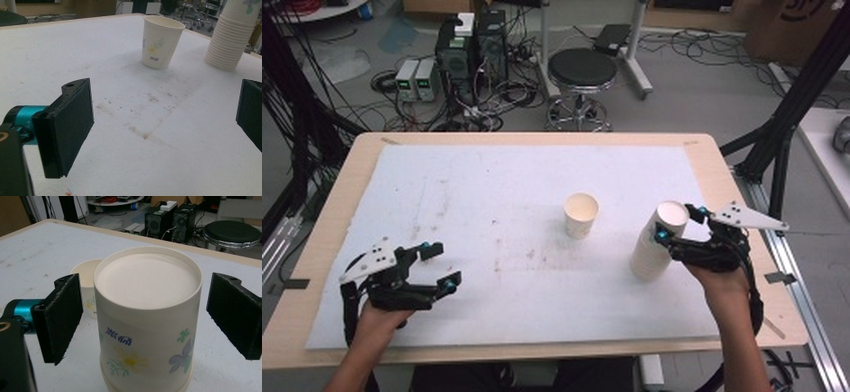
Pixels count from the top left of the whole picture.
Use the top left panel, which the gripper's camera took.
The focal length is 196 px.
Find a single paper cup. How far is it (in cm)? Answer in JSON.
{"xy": [162, 41], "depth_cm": 32.4}
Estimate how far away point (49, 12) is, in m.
2.613
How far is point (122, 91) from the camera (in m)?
0.279
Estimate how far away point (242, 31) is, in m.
0.373
